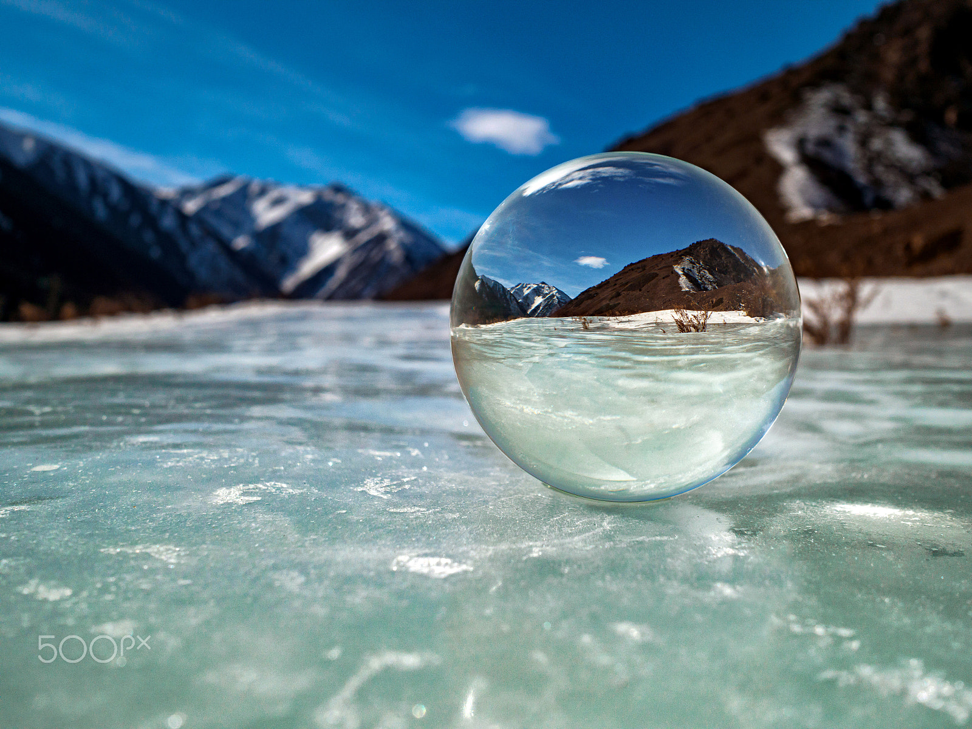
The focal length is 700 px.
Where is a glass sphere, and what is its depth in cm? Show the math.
Pixel: (625, 327)
Opposite edges: (456, 373), (794, 280)
Apparent size = sqrt((794 - 456)^2 + (373 - 280)^2) = 351 px
Actual size: about 8.0 cm
Distance from the camera = focal length * actual size / apparent size = 700 * 8.0 / 351 = 16.0 cm
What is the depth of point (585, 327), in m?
0.152
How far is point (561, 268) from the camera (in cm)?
15.2
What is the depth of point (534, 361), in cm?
16.2
